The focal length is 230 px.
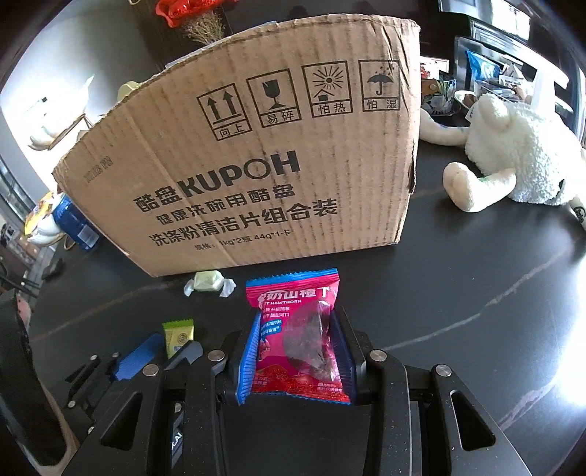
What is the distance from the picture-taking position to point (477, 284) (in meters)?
0.133

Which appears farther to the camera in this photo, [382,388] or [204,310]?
[204,310]

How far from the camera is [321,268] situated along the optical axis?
0.561ft

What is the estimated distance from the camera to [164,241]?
0.148 metres

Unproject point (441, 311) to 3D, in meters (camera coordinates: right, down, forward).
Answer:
(0.102, 0.042, 0.132)

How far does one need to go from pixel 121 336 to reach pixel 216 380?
19.8cm

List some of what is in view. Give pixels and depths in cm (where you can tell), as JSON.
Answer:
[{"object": "pink hawthorn snack packet", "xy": [293, 293], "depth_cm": 12.4}, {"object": "white plush toy", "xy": [513, 157]}]

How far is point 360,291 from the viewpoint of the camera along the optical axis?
155 mm

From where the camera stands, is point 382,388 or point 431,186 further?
point 431,186

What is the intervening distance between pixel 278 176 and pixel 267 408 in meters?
0.142

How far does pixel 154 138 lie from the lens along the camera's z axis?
3.20 inches

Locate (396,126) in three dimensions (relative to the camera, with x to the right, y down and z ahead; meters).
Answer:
(0.044, -0.056, 0.082)

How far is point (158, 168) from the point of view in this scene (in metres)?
0.096

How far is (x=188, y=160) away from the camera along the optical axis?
0.095 metres

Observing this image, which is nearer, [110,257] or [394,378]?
[394,378]

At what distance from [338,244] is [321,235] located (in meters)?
0.016

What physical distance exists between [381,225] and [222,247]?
0.112 m

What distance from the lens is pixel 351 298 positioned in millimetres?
154
